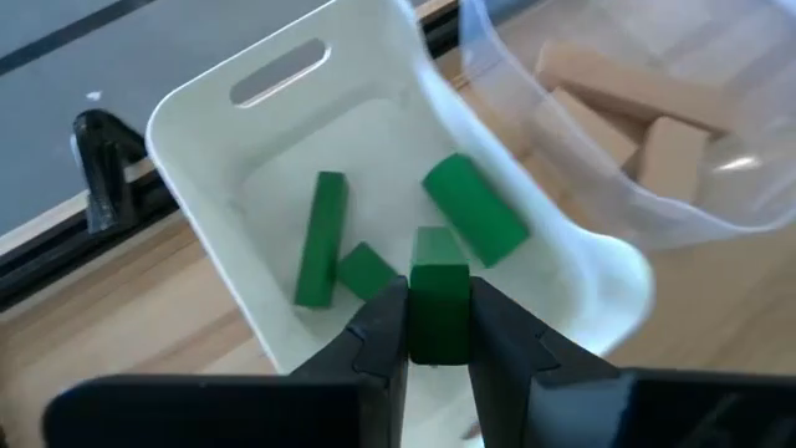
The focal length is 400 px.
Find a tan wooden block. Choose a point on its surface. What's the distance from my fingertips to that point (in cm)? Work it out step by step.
Where the fingertips would meet: pixel (438, 298), depth ≈ 11.0 cm
Tan wooden block: pixel (675, 142), depth ≈ 24.0 cm
Forward = object depth - fingertip depth = 24.0 - 11.0 = 13.0 cm
Right of the fingertips ≈ 15.6 cm
Down from the fingertips ≈ -7.1 cm
Distance = √(forward² + right² + down²) = √(13.0² + 15.6² + (-7.1)²) = 21.5 cm
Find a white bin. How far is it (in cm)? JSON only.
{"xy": [366, 117], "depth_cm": 26.3}
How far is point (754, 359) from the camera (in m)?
0.219
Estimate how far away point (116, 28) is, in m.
1.374
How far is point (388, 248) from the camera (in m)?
0.239
